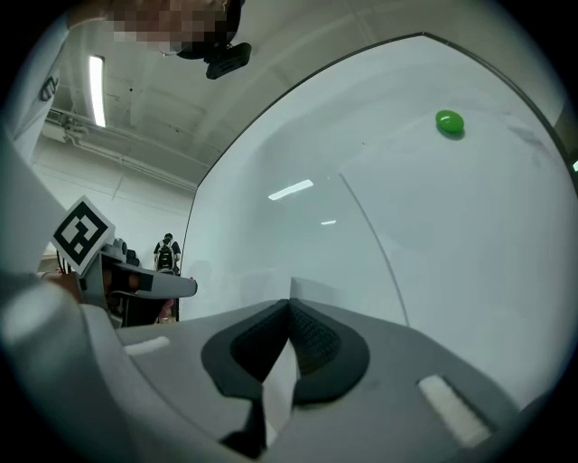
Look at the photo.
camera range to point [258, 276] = 19 centimetres
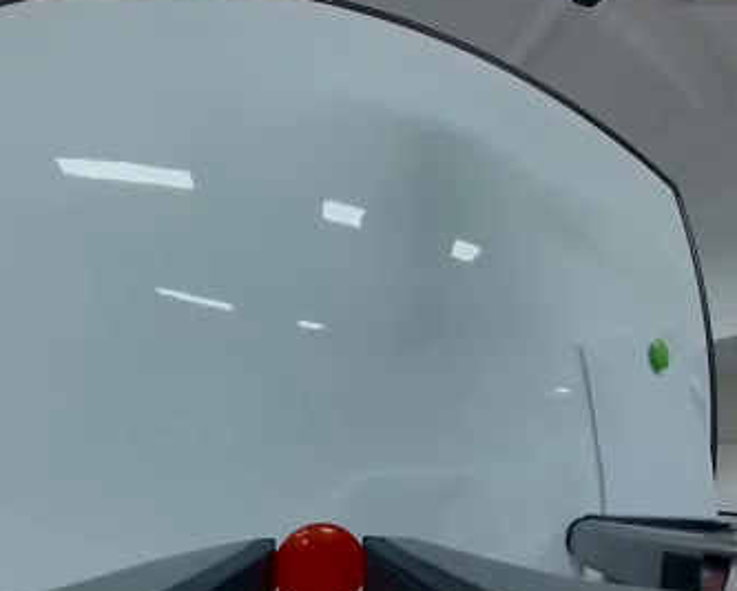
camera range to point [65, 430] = 12 centimetres
